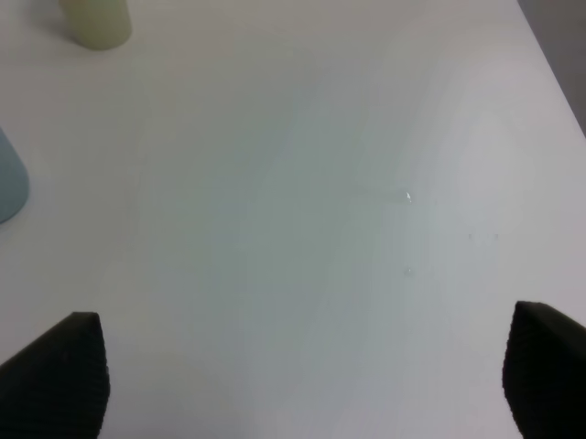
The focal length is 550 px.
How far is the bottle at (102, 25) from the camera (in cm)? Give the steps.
True size ≈ 5.5 cm
Opposite edges: (69, 25), (130, 25)
Apparent size = 130 − 69 = 61 px
Distance from the camera = focal length × true size ÷ apparent size = 550 × 5.5 ÷ 61 = 49.6 cm
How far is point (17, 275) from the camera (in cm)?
39.4
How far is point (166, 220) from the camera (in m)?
0.419
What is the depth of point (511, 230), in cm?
40.7
